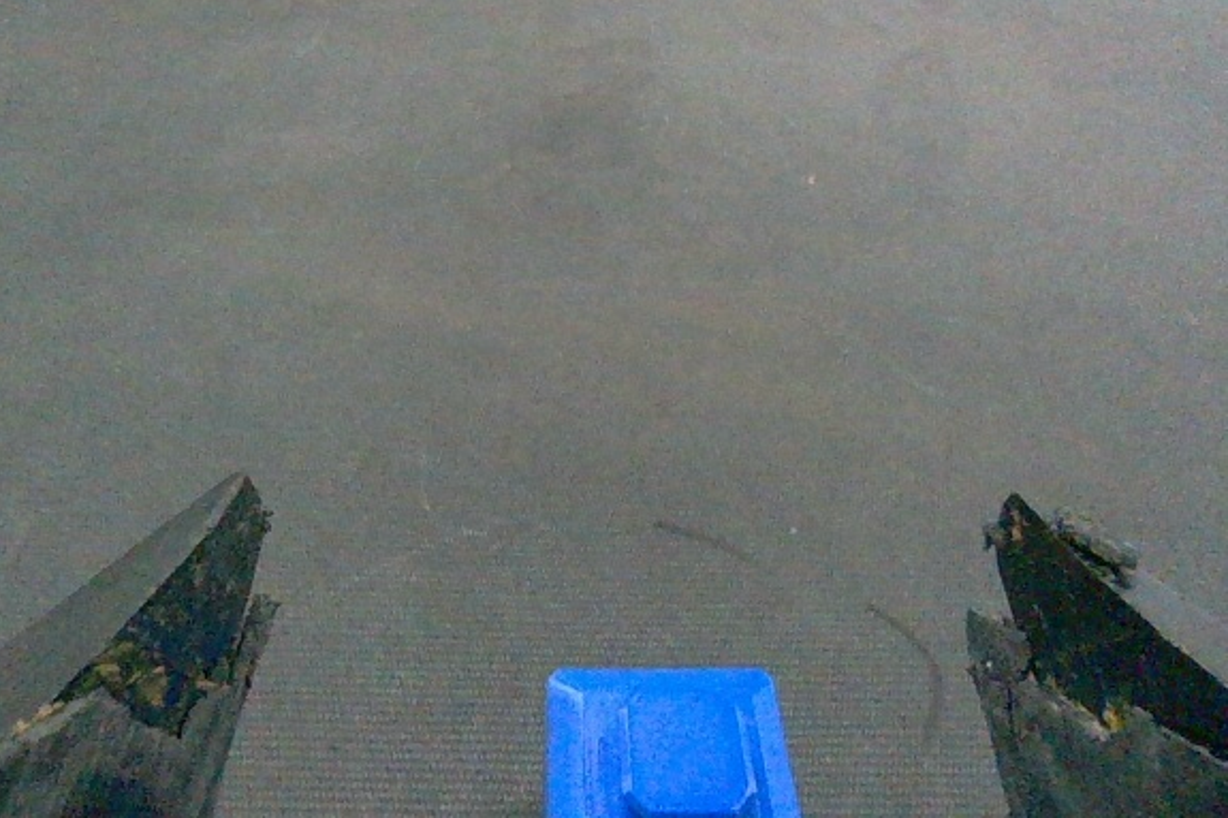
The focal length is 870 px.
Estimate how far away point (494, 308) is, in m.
0.371
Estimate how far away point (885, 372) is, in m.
0.349
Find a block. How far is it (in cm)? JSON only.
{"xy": [671, 744], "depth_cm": 14.2}
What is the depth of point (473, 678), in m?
0.244
